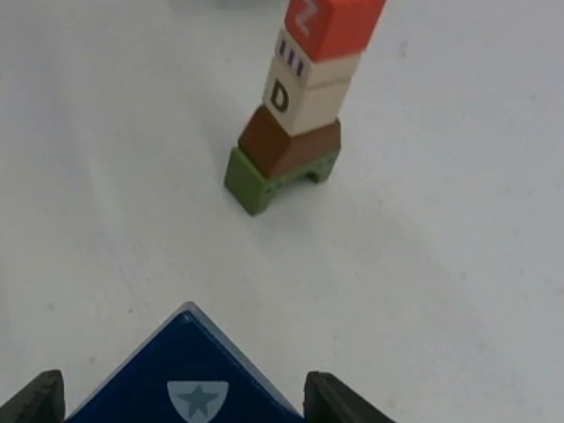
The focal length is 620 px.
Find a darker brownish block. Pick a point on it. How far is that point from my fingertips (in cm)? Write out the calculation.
Where the fingertips would meet: at (189, 372), depth ~ 14.9 cm
Darker brownish block: at (274, 152), depth ~ 32.6 cm
Ahead = object depth - fingertip depth = 32.6 - 14.9 = 17.7 cm
Right of the fingertips ~ 4.3 cm
Down from the fingertips ~ -9.6 cm
Total distance = sqrt(ahead**2 + right**2 + down**2) = sqrt(17.7**2 + 4.3**2 + (-9.6)**2) = 20.6 cm
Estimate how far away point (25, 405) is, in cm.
11.8
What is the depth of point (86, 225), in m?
0.338
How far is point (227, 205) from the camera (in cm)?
35.8
